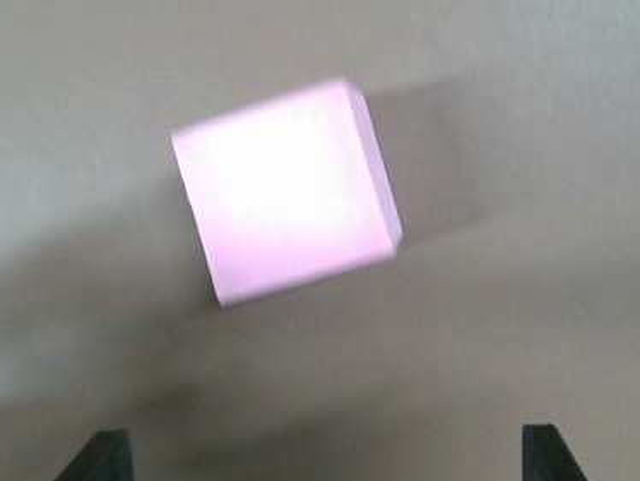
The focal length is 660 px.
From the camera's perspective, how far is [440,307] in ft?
0.91

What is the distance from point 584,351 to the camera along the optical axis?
0.27 metres

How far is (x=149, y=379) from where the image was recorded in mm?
305

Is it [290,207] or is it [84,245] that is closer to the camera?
[290,207]

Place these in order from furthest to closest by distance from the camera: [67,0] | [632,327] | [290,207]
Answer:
1. [67,0]
2. [632,327]
3. [290,207]

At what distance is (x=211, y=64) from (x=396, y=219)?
10.2cm

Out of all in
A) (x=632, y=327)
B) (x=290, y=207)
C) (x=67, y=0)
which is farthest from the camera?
(x=67, y=0)

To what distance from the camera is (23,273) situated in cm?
30.8

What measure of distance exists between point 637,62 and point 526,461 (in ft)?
0.58

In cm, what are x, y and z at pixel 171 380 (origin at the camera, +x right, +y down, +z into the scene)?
(-6.5, 6.1, 30.3)

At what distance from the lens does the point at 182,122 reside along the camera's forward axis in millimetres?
286

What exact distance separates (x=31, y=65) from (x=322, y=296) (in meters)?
0.16

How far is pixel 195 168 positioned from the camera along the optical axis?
8.61 inches

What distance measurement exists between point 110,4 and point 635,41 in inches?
8.61

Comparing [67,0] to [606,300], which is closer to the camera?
[606,300]

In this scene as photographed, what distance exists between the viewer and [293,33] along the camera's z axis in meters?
0.27

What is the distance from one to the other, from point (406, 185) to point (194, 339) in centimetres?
11.5

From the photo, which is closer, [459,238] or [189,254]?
[459,238]

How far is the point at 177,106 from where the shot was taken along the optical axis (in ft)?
0.94

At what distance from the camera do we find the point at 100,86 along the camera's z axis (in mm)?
290

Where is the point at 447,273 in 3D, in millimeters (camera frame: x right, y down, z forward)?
(53, 13, 275)

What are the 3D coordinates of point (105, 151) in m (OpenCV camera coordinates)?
(-0.093, -0.039, 0.294)
